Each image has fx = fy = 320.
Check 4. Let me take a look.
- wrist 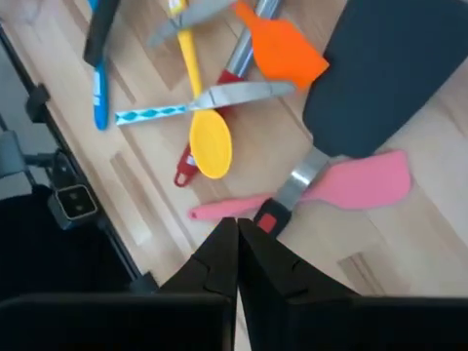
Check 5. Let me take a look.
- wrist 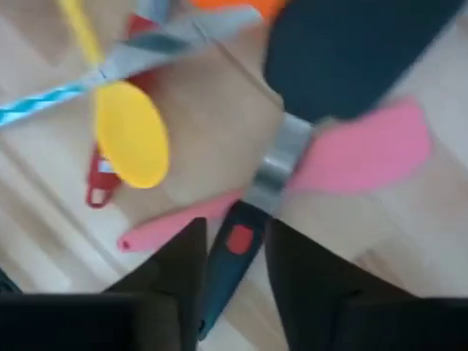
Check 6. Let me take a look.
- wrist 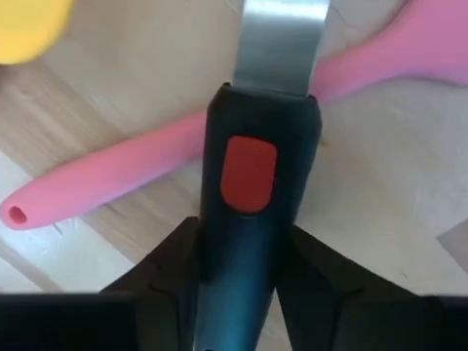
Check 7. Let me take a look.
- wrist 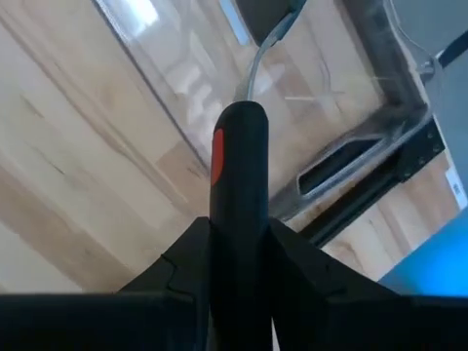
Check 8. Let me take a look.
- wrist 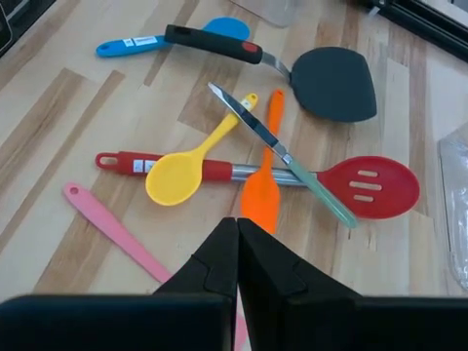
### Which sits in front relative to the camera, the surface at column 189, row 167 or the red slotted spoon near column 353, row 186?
Going with the surface at column 189, row 167.

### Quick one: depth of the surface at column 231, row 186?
Maybe 0.338 metres.

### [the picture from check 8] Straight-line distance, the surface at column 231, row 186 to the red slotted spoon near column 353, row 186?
Approximately 0.148 metres.

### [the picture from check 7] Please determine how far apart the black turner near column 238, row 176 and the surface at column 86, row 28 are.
0.217 metres or so.

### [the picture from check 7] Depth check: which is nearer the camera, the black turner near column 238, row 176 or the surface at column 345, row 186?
The black turner near column 238, row 176.

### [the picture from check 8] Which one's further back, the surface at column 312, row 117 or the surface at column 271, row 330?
I'd go with the surface at column 312, row 117.

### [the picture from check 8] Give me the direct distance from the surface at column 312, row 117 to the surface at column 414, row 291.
About 0.236 metres.

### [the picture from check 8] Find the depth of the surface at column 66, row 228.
Its depth is about 0.260 metres.

